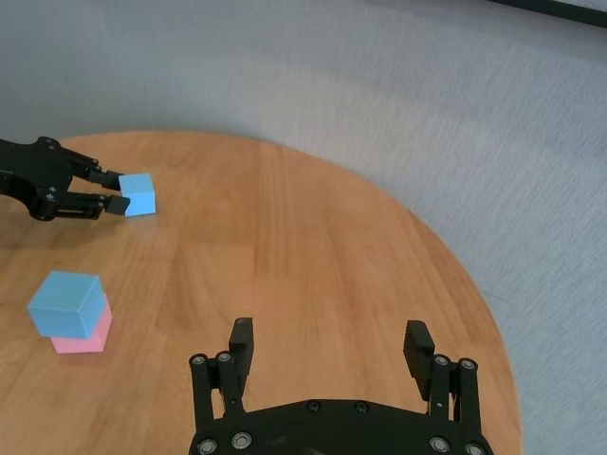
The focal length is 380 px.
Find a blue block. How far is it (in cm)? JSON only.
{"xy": [66, 308], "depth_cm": 22.4}
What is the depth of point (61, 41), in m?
0.64
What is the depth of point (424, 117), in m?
0.47
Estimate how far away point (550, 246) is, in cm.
48.4
